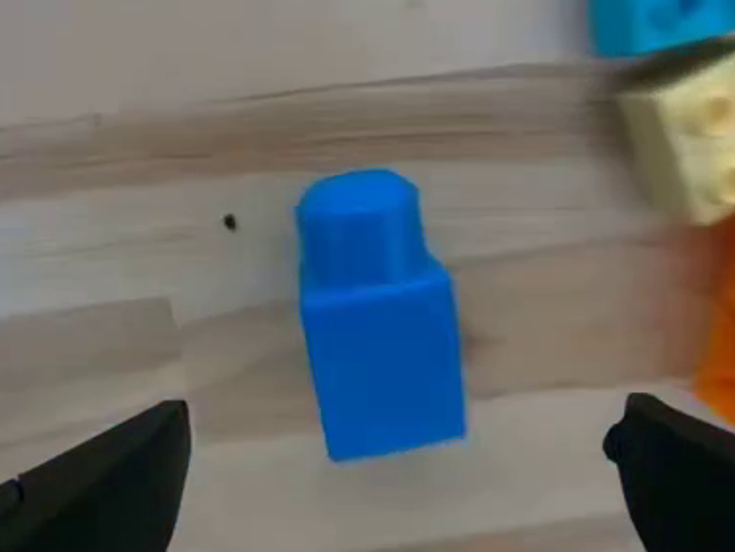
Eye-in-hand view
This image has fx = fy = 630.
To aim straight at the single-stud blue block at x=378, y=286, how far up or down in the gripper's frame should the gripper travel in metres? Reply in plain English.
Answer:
The TCP, moving up or down in the tool frame to center on the single-stud blue block at x=378, y=286, needs to go 0.019 metres up.
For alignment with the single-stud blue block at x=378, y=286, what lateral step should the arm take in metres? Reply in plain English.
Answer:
The side offset from the fingertips to the single-stud blue block at x=378, y=286 works out to 0.003 metres to the left.
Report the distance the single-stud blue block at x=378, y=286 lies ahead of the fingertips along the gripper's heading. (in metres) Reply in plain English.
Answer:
Measured along the approach axis, the fingertips are short of the single-stud blue block at x=378, y=286 by 0.019 metres.
